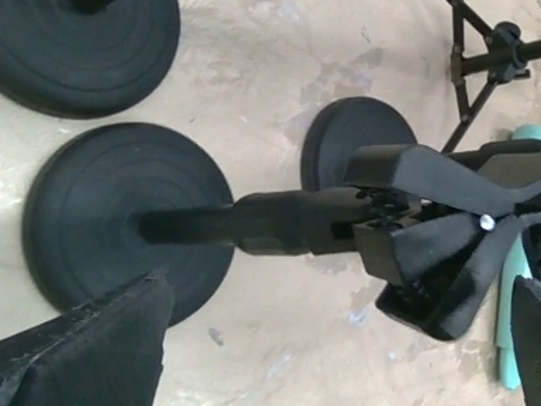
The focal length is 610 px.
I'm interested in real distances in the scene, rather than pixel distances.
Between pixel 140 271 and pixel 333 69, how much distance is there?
19.5 centimetres

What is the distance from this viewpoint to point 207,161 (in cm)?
34.7

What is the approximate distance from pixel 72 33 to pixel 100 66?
1.9 cm

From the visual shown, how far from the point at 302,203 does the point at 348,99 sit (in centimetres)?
22.0

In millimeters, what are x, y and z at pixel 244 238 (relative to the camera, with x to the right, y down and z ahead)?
(-9, 14, 238)

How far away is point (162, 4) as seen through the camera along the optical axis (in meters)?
0.33

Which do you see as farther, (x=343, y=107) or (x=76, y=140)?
(x=343, y=107)

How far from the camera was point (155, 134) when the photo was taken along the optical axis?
331 millimetres

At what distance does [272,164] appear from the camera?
0.39 meters

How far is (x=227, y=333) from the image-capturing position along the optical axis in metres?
0.36

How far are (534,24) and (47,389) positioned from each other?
2.006 feet

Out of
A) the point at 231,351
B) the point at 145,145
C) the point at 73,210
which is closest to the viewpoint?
the point at 73,210

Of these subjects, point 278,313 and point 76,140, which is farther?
point 278,313

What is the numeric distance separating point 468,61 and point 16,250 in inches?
13.86

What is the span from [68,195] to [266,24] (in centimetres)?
16.6

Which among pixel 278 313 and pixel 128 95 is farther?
pixel 278 313

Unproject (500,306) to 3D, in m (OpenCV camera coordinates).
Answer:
(0.206, 0.093, 0.517)

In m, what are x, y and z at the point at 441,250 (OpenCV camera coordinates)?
(0.043, 0.012, 0.146)

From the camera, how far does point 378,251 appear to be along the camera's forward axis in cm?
15.1

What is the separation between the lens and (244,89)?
37.7cm

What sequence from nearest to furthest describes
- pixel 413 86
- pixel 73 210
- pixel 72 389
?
pixel 72 389 → pixel 73 210 → pixel 413 86

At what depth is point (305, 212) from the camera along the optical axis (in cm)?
20.8

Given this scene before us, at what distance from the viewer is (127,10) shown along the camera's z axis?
320 mm
